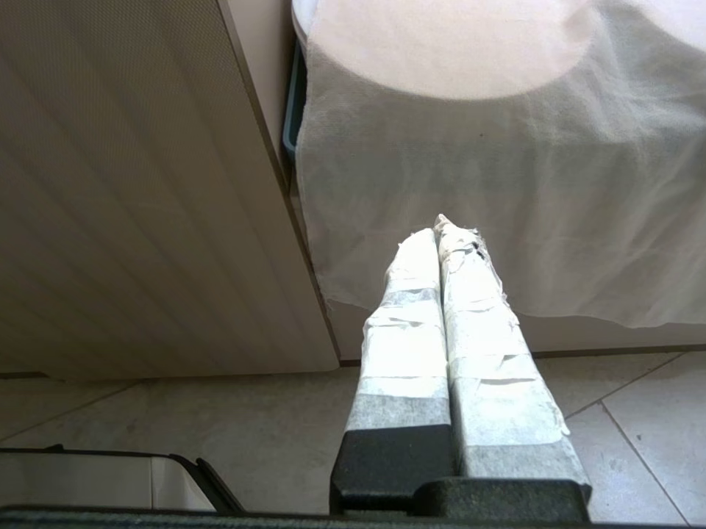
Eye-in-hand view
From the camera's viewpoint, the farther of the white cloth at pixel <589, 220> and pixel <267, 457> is pixel <267, 457>.
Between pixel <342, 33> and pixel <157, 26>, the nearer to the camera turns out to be pixel <157, 26>.
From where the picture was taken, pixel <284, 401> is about 72.2 centimetres away.
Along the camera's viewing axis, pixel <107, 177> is 35.0 centimetres out.
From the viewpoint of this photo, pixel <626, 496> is 59.4 centimetres away.
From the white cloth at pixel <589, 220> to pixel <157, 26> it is 34.0 centimetres.
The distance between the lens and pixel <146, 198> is 36.8 centimetres.
